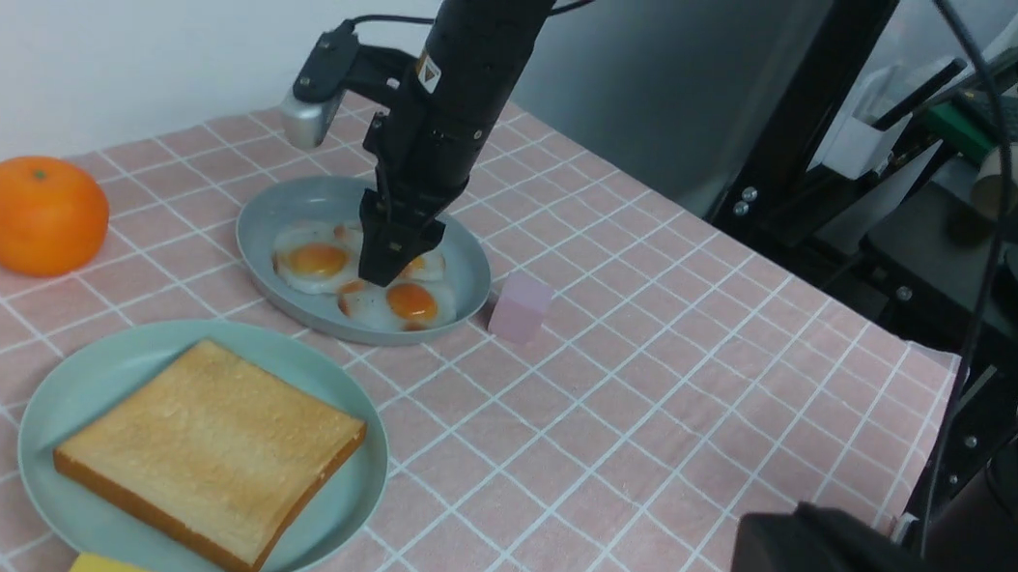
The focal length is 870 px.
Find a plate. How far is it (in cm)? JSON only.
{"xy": [112, 365], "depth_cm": 52.5}
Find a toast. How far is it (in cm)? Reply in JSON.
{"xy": [211, 455], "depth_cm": 46.8}
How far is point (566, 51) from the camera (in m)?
1.07
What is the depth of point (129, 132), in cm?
69.3
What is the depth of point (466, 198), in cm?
81.6
